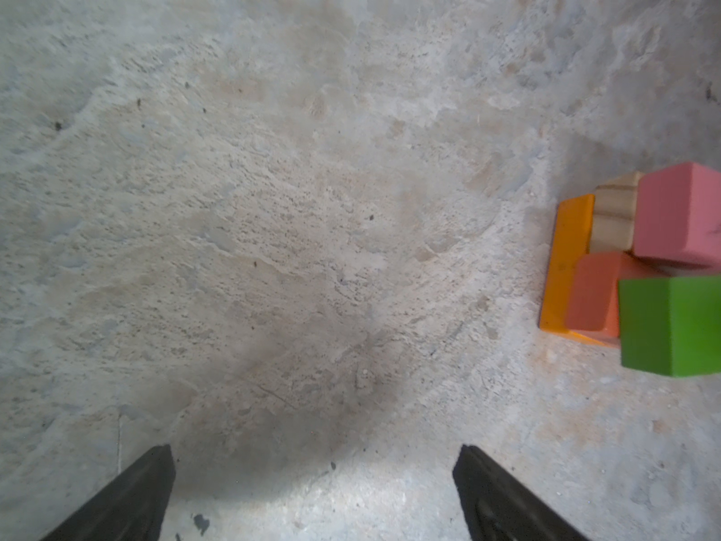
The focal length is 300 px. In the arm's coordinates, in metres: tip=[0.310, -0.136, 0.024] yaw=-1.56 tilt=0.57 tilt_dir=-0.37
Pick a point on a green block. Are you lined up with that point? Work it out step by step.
Green block: at (673, 314)
Spot straight below the gripper: (300, 436)
Gap right in the picture ≈ 0.118 m
Gap up in the picture ≈ 0.042 m
Picture right, in the arm's axes = (cos(yaw), sin(yaw)) = (cos(-1.56), sin(-1.56)) = (0.011, -1.000)
Picture up, in the arm's axes = (-sin(yaw), cos(yaw)) = (1.000, 0.011)
Move = gap right * picture right + gap up * picture up = 0.118 * (0.011, -1.000) + 0.042 * (1.000, 0.011) = (0.043, -0.118) m
New position = tip + move = (0.310, -0.136) + (0.043, -0.118) = (0.353, -0.254) m
Length of the move = sqrt(0.043^2 + (-0.118)^2) = 0.126 m
Lined up (within 0.02 m)? 0.126 >= 0.02, so no
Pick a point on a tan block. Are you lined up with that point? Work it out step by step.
Tan block: at (613, 194)
Spot straight below the gripper: (300, 436)
Gap right in the picture ≈ 0.124 m
Gap up in the picture ≈ 0.087 m
Picture right, in the arm's axes = (cos(yaw), sin(yaw)) = (cos(-1.56), sin(-1.56)) = (0.011, -1.000)
Picture up, in the arm's axes = (-sin(yaw), cos(yaw)) = (1.000, 0.011)
Move = gap right * picture right + gap up * picture up = 0.124 * (0.011, -1.000) + 0.087 * (1.000, 0.011) = (0.088, -0.123) m
New position = tip + move = (0.310, -0.136) + (0.088, -0.123) = (0.398, -0.259) m
Length of the move = sqrt(0.088^2 + (-0.123)^2) = 0.151 m
Lined up (within 0.02 m)? 0.151 >= 0.02, so no
